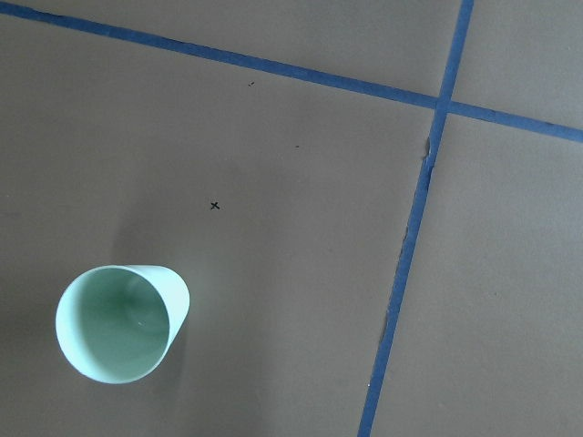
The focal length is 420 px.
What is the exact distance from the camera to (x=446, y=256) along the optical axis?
0.347 metres

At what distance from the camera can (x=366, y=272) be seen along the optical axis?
34.8cm

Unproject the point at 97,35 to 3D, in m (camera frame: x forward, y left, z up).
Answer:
(0.351, 0.162, 0.152)

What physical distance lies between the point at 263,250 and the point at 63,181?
7.01 inches

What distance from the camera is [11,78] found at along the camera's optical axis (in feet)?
1.157

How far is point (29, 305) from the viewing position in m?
0.355

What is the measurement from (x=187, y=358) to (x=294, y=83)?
0.807 ft

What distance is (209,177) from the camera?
350 millimetres

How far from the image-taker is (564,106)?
1.124ft

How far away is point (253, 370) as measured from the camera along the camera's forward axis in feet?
1.154

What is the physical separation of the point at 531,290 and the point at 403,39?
232 millimetres

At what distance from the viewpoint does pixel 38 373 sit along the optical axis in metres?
0.355

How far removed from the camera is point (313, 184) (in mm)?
348

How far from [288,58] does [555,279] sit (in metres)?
0.285

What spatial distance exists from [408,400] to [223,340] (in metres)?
0.161

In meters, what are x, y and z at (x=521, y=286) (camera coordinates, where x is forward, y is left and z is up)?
(0.346, -0.188, -0.057)

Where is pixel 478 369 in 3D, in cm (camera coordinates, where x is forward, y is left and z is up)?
(34.7, -15.4, -12.6)

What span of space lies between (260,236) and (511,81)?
0.242m
